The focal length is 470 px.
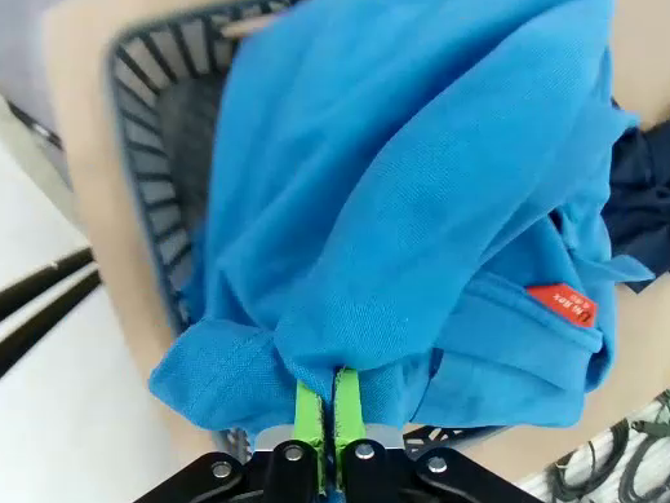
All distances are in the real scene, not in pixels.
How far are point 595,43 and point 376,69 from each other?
83mm

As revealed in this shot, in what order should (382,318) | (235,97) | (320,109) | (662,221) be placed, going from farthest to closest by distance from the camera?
(662,221)
(235,97)
(320,109)
(382,318)

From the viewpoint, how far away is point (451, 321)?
8.30 inches

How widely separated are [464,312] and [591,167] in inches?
3.47

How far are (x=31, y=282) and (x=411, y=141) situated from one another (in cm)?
38.9

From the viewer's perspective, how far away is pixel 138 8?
12.43 inches

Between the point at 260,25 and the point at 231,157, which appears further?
the point at 260,25

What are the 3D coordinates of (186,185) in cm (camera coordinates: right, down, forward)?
(-11.2, -5.0, 34.0)

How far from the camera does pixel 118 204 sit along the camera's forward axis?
0.335m

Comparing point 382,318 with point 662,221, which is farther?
point 662,221

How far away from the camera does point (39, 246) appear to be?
86.6cm

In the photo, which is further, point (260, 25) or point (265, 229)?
point (260, 25)

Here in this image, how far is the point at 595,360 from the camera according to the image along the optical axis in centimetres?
24.6

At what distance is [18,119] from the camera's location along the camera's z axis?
1.039m

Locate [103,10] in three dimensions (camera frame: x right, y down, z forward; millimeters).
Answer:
(-186, -193, 309)

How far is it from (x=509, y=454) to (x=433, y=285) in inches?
15.82

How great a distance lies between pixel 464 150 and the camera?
0.139 m

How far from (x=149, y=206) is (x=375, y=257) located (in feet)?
0.478

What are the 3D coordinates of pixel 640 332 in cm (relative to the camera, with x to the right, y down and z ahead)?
(37.0, 9.6, 47.8)

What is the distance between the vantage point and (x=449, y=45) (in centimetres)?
15.5

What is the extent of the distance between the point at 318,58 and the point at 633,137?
1.221 feet

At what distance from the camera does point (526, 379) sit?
24.0cm

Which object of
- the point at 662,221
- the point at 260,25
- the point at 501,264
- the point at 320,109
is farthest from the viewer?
the point at 662,221
